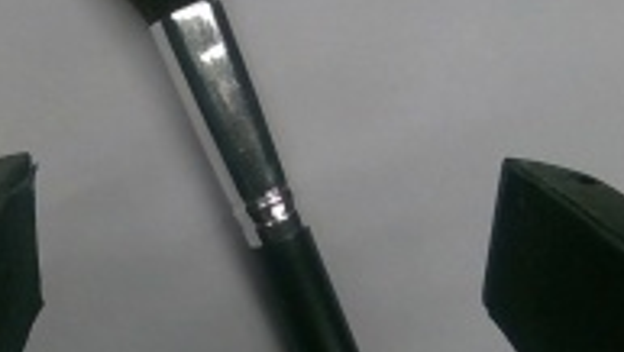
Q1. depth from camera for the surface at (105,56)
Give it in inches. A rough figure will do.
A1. It's about 5 in away.

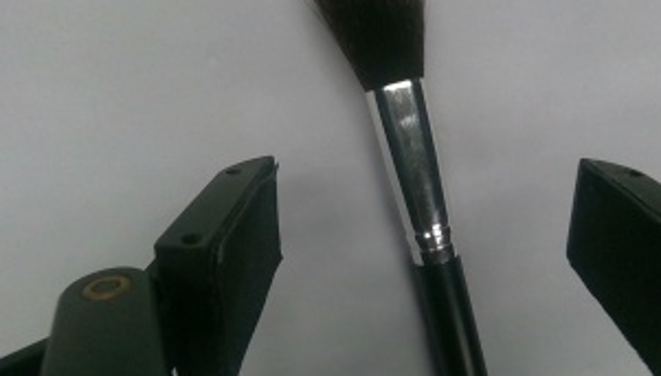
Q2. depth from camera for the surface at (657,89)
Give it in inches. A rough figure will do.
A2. It's about 5 in away.

